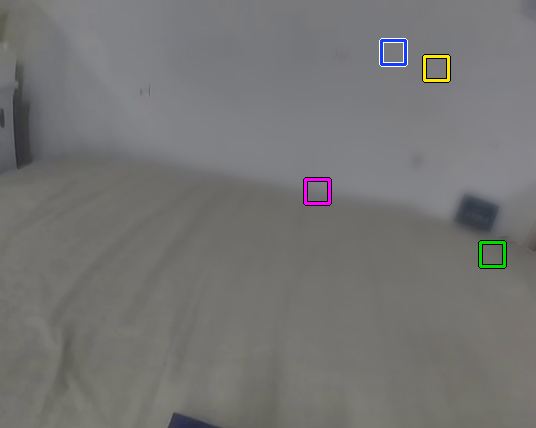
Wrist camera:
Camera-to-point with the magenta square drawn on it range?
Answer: 0.970 metres.
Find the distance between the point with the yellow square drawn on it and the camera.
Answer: 0.858 metres.
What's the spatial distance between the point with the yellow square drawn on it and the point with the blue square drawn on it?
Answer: 0.150 metres.
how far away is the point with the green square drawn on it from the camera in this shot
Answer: 0.730 metres.
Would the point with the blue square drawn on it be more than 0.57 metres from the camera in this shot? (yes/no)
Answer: Yes.
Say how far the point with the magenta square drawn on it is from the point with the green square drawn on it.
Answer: 0.574 metres.
